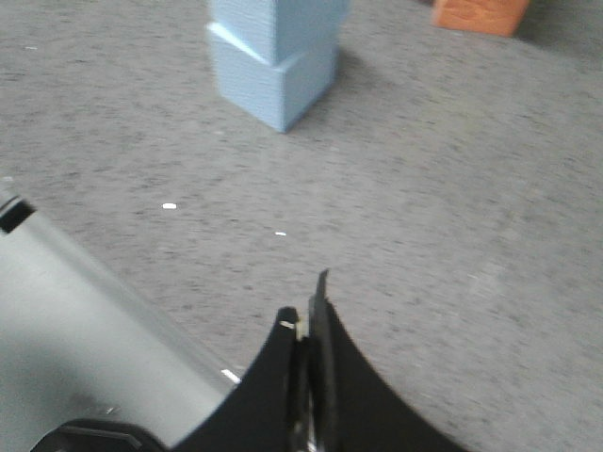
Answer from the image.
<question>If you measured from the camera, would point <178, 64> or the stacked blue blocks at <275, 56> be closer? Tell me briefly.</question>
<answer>The stacked blue blocks at <275, 56> is the nearer one.</answer>
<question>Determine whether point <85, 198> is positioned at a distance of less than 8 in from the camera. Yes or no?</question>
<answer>no</answer>
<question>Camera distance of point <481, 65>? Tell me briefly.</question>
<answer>13.9 in.</answer>
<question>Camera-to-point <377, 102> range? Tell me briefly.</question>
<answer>Close to 13.2 in.</answer>
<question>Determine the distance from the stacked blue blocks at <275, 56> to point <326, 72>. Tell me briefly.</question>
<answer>~2.7 in</answer>
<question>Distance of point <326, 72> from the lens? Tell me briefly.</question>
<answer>Roughly 12.8 in.</answer>
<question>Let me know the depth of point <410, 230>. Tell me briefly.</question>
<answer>I'd estimate 11.3 in.</answer>
